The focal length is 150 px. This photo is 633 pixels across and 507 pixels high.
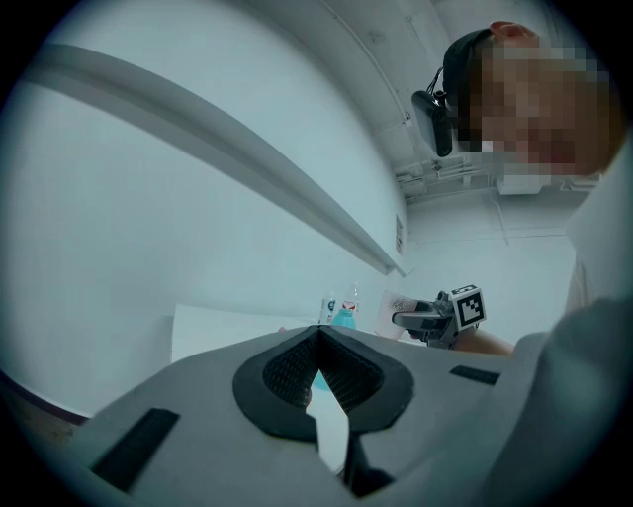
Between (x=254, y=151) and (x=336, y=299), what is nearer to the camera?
(x=254, y=151)

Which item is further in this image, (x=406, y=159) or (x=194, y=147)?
(x=406, y=159)

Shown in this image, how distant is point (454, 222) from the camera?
205.4 centimetres

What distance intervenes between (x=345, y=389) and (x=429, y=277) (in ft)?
9.194

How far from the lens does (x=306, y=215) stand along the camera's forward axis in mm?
946

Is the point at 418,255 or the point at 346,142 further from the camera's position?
the point at 418,255

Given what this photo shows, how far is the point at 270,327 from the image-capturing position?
20.39 inches

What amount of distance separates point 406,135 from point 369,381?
8.379 ft

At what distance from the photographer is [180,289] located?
17.80 inches

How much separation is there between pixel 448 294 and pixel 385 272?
1.838 metres

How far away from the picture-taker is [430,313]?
23.0 cm

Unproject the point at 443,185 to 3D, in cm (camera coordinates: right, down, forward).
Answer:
(240.7, -127.4, 217.9)

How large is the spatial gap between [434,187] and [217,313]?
11.562 feet

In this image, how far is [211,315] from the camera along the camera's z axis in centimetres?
43.7

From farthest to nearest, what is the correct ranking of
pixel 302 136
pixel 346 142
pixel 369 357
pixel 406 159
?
pixel 406 159
pixel 346 142
pixel 302 136
pixel 369 357

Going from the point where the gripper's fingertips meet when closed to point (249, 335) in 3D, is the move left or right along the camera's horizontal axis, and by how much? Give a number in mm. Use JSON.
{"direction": "left", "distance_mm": 201}

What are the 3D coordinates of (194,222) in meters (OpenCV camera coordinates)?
(-0.494, -0.124, 0.500)

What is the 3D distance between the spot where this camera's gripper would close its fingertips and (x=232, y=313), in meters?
0.617

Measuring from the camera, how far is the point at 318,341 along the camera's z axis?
0.099 metres

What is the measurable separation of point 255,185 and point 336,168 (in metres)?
0.567

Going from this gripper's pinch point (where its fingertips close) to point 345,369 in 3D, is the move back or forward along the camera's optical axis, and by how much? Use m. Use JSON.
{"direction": "back", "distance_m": 0.035}

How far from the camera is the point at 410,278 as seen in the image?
232.3 cm

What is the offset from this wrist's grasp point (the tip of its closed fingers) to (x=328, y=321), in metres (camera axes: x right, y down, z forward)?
(0.051, 0.272, 0.561)

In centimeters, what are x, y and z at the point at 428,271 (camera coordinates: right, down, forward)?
(189.7, 32.1, 216.6)

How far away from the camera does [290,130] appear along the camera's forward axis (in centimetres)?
66.4

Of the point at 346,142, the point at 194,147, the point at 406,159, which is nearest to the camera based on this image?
the point at 194,147

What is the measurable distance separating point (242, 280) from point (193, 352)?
0.464m
